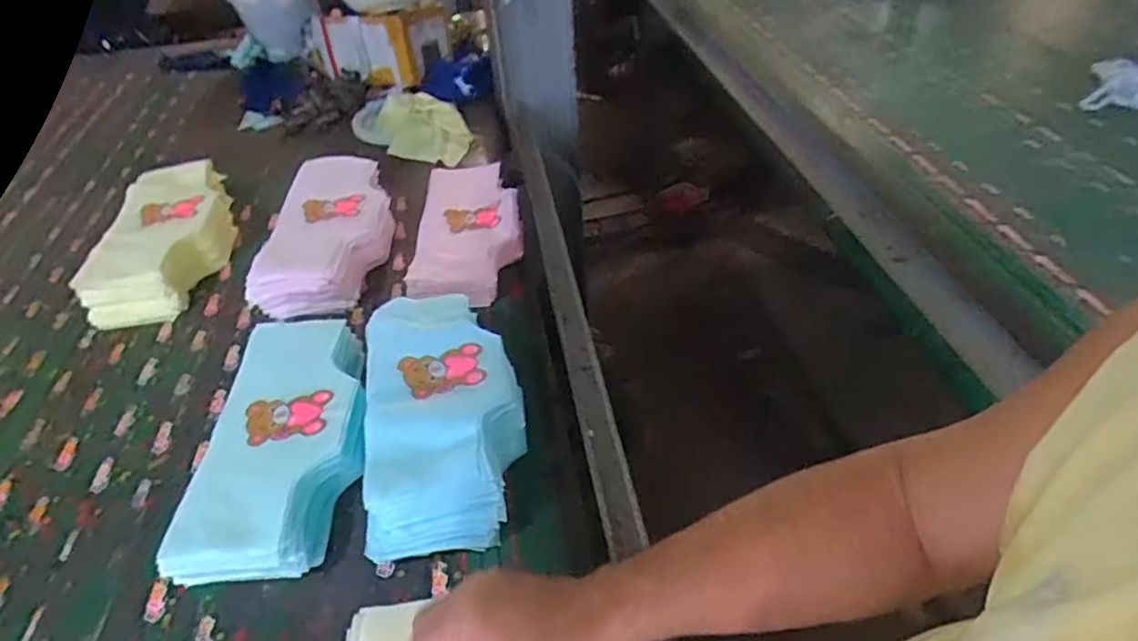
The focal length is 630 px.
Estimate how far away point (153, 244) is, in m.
0.869
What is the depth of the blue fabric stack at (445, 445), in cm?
65.2
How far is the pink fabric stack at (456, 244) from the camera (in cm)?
90.7
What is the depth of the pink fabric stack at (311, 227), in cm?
90.5
